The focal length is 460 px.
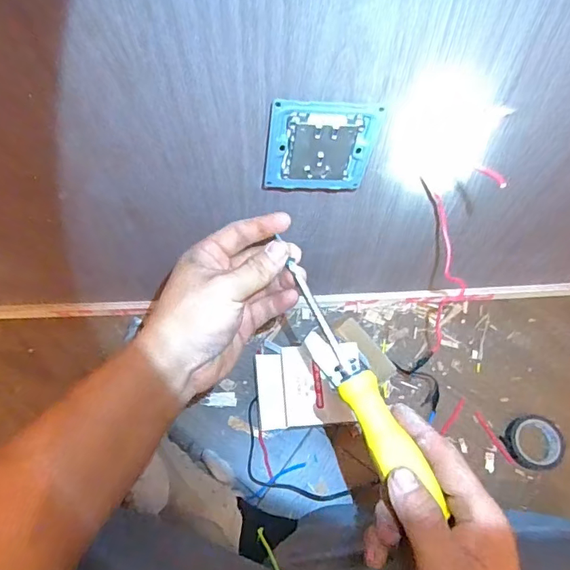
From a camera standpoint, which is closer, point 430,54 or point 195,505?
point 430,54

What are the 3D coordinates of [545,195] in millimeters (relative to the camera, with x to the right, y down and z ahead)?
(262, -90, 465)

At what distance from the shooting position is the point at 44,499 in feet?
0.873

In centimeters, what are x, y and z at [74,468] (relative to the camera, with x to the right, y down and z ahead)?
(-12.6, 10.9, 27.6)

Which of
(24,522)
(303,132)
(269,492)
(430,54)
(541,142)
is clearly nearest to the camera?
(24,522)

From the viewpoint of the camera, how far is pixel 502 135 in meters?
0.377

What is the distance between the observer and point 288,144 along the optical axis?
1.166 feet

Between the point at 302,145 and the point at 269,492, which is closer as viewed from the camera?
the point at 302,145

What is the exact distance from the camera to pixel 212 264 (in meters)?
0.347

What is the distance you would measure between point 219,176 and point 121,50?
0.131m

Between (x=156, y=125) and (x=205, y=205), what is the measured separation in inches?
4.12

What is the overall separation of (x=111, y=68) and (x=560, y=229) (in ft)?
1.629

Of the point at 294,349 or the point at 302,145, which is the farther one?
the point at 294,349

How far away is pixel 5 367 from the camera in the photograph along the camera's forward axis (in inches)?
24.35

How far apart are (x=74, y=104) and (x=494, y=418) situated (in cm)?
57.8

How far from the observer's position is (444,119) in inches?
14.22

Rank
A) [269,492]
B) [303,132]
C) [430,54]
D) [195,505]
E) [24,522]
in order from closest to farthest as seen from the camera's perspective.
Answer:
[24,522] → [430,54] → [303,132] → [195,505] → [269,492]

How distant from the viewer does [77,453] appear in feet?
0.909

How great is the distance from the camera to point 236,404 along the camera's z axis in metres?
0.589

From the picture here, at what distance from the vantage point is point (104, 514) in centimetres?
29.6

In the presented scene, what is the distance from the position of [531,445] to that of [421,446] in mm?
356

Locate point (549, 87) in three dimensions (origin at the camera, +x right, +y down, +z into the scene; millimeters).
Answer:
(192, -143, 335)

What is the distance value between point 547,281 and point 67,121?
633 millimetres
